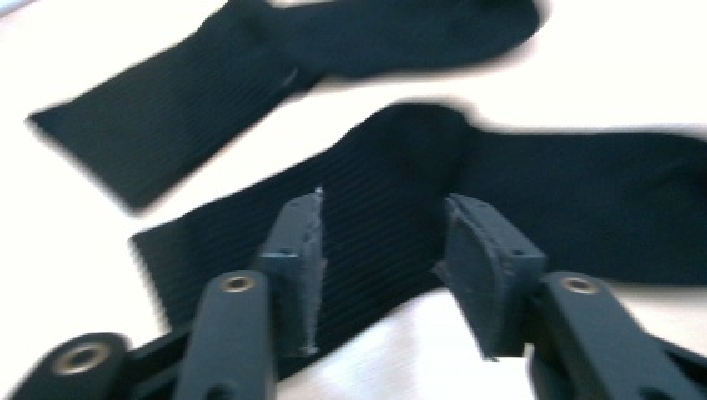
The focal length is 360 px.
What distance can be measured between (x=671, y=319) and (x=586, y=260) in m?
0.036

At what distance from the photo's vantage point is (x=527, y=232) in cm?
13.9

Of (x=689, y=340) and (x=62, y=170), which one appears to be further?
(x=62, y=170)

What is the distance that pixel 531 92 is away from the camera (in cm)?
19.3

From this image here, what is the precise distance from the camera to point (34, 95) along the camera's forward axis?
0.559 ft

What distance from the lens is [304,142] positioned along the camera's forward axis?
166mm

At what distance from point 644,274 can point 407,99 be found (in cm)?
12.2

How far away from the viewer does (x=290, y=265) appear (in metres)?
0.069

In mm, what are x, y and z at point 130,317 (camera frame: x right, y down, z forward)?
(-75, 40, 121)

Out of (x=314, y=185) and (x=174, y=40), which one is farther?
(x=174, y=40)

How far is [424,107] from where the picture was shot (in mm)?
177

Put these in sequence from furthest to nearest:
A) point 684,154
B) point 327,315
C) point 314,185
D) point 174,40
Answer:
point 174,40, point 684,154, point 314,185, point 327,315

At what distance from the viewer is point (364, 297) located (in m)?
0.113

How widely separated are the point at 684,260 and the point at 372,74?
0.511 feet

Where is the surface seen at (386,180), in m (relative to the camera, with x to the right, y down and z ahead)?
(0.014, -0.008, 0.150)

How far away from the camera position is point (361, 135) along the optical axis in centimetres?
16.6

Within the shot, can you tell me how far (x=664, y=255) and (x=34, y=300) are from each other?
0.740ft

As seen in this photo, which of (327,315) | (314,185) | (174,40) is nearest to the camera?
(327,315)

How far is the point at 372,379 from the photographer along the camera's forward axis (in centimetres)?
11.7

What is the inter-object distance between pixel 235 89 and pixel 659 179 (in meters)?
0.203

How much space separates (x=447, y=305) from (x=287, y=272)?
75 mm

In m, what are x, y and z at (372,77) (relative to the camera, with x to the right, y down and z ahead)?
(0.011, -0.065, 0.193)

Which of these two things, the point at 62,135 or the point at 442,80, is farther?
the point at 442,80
